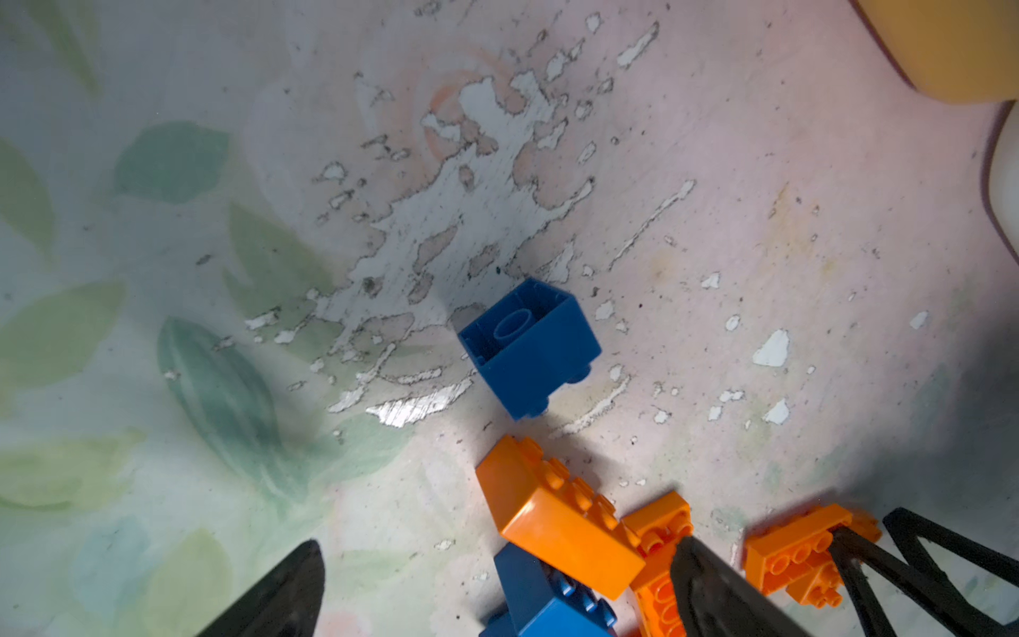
| true width of the blue block at pixel column 532, row 348 | 3.1 cm |
| Euclidean distance the blue lego at pixel column 553, row 607 to the blue block at pixel column 532, row 348 | 9.3 cm |
| depth order the blue lego at pixel column 553, row 607 vs the blue block at pixel column 532, row 348 - farther | the blue lego |
